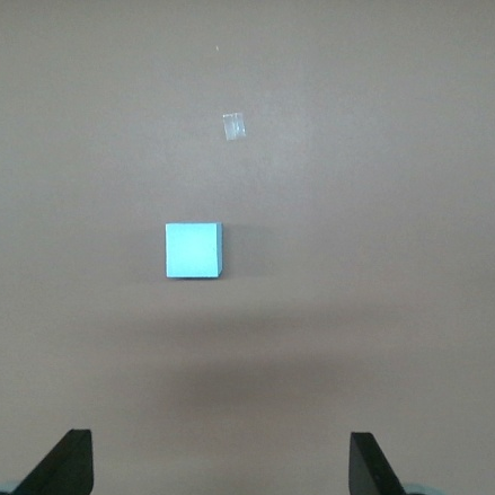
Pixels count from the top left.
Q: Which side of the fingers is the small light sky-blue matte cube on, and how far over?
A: left 54 mm
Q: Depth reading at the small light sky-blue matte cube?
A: about 491 mm
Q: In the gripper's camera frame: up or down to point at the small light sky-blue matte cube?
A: up
